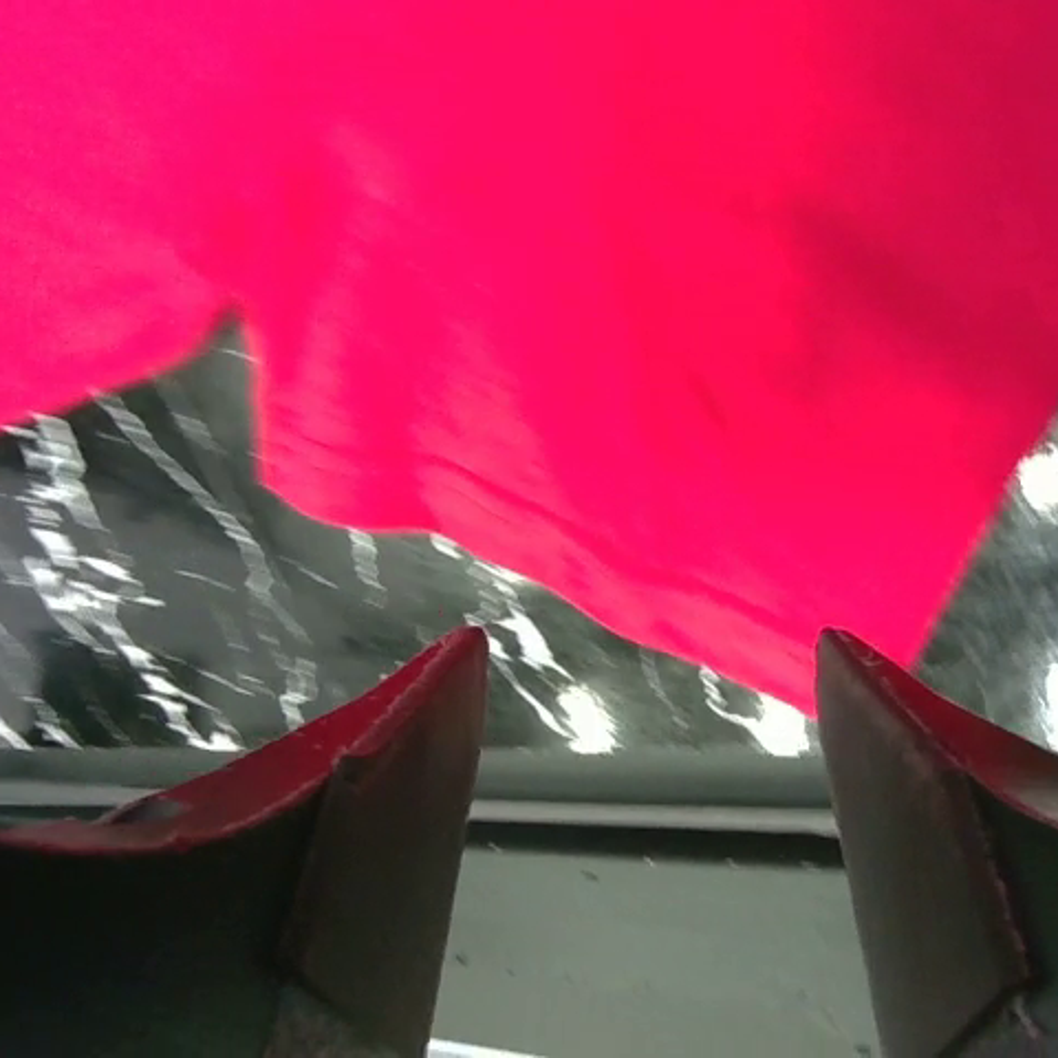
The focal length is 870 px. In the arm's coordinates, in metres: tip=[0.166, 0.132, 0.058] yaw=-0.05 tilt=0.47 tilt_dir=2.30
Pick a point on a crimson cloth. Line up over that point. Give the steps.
Crimson cloth: pixel (686, 307)
Going straight down, the gripper lands at: (725, 518)
Offset right in the picture ≈ -0.008 m
Offset up in the picture ≈ 0.046 m
Picture right, in the arm's axes = (cos(yaw), sin(yaw)) = (cos(-0.05), sin(-0.05)) = (0.999, -0.050)
Picture up, in the arm's axes = (-sin(yaw), cos(yaw)) = (0.050, 0.999)
Move = offset right × picture right + offset up × picture up = -0.008 × (0.999, -0.050) + 0.046 × (0.050, 0.999) = (-0.006, 0.046) m
New position = tip + move = (0.166, 0.132) + (-0.006, 0.046) = (0.160, 0.178) m
Length of the move = √((-0.006)² + 0.046²) = 0.046 m
Already lined up (within 0.02 m)? 0.046 ≥ 0.02, so no
